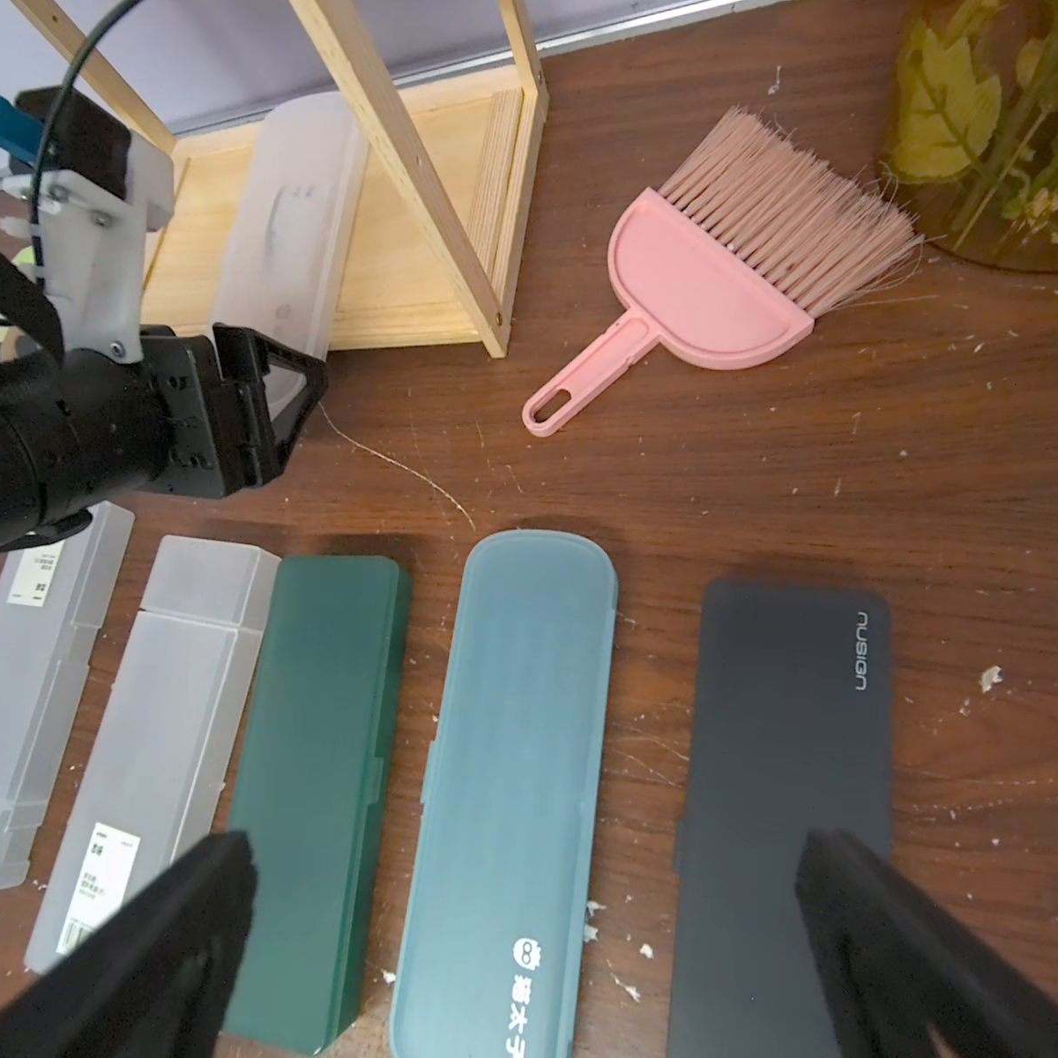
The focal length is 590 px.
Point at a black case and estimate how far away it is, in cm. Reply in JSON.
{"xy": [789, 773], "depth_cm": 22.1}
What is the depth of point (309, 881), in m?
0.266
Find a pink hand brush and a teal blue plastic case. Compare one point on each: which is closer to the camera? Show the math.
Pink hand brush: pixel (760, 240), depth ~ 31.1 cm
Teal blue plastic case: pixel (489, 953), depth ~ 23.9 cm
Comparison: 23.9 < 31.1
Closer: teal blue plastic case
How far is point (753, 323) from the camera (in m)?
0.298
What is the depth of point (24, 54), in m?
0.470
